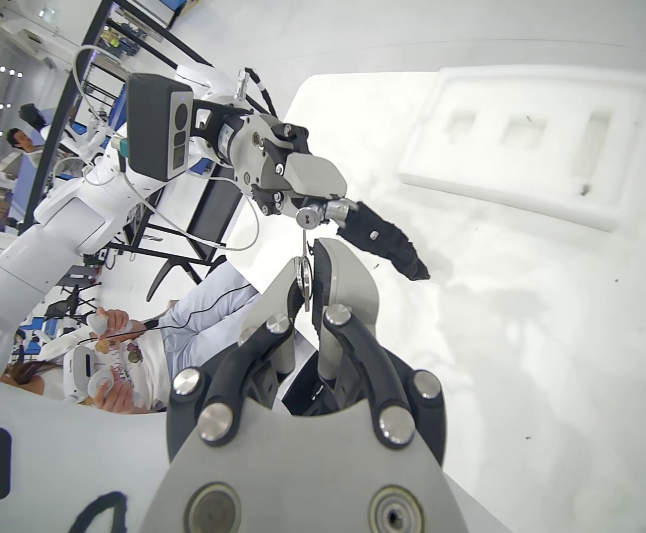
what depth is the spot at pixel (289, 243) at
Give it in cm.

~60.8 centimetres

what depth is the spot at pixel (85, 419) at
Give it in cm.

~27.5 centimetres

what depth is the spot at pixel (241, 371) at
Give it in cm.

~7.0 centimetres

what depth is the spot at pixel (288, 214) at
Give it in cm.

~22.7 centimetres

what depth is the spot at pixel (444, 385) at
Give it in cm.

~35.3 centimetres

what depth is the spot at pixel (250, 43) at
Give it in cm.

~236.2 centimetres

